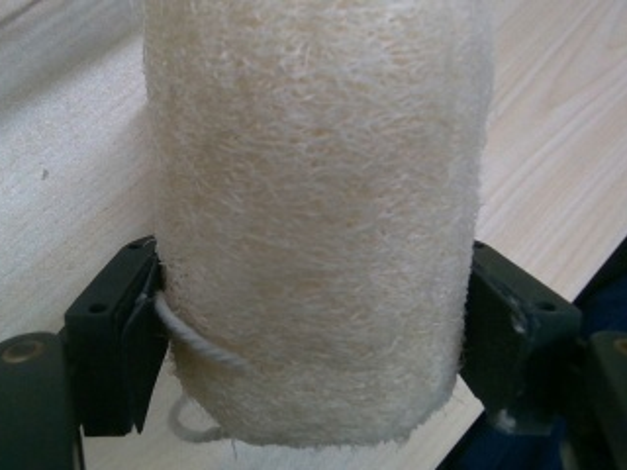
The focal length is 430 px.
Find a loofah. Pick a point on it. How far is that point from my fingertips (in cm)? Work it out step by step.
Where the fingertips would meet: at (297, 263), depth: about 11.4 cm
Loofah: at (316, 218), depth: about 6.0 cm
Ahead = object depth - fingertip depth = 6.0 - 11.4 = -5.4 cm
Right of the fingertips: about -0.2 cm
Down from the fingertips: about -1.0 cm
Total distance = sqrt(ahead^2 + right^2 + down^2) = sqrt((-5.4)^2 + (-0.2)^2 + (-1.0)^2) = 5.5 cm
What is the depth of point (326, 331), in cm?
6.5
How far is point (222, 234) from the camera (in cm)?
6.4
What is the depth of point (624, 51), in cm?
17.2
